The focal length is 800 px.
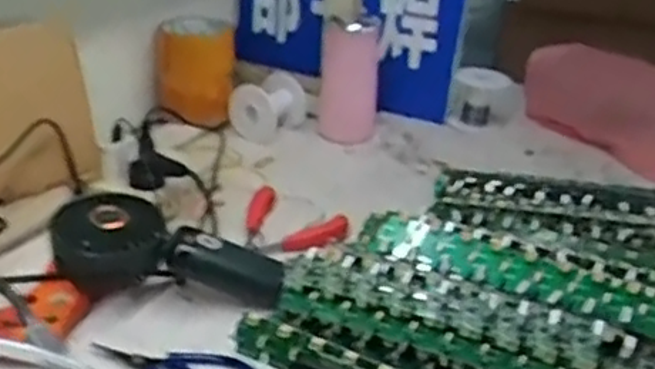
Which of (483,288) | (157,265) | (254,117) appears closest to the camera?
(483,288)

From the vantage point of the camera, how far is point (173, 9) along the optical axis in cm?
103.3

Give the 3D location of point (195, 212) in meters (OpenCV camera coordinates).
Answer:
(-0.121, 0.026, 0.736)

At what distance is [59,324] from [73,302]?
0.070 ft

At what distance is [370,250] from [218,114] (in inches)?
15.23

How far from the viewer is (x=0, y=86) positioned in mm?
649

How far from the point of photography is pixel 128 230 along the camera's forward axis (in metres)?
0.61

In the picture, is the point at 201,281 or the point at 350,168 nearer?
the point at 201,281

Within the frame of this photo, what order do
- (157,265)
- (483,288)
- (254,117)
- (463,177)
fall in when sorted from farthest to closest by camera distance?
(254,117) → (463,177) → (157,265) → (483,288)

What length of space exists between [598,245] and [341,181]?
32.8cm

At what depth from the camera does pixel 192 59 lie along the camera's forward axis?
86.0 centimetres

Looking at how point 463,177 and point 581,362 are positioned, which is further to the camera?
point 463,177

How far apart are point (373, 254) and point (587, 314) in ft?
0.46

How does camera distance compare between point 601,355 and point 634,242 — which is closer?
point 601,355

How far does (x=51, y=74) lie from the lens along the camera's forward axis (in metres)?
0.66

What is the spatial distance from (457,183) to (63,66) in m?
0.36

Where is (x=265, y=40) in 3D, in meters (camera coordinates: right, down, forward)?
(-0.078, -0.182, 1.016)

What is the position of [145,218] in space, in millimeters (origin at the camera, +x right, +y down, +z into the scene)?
(-141, 27, 621)

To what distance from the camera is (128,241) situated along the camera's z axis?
0.60 metres

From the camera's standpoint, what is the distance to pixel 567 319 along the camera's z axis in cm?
49.8

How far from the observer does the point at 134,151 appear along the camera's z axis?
29.14 inches

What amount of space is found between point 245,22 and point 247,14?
0.41 inches

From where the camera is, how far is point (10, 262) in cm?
67.5
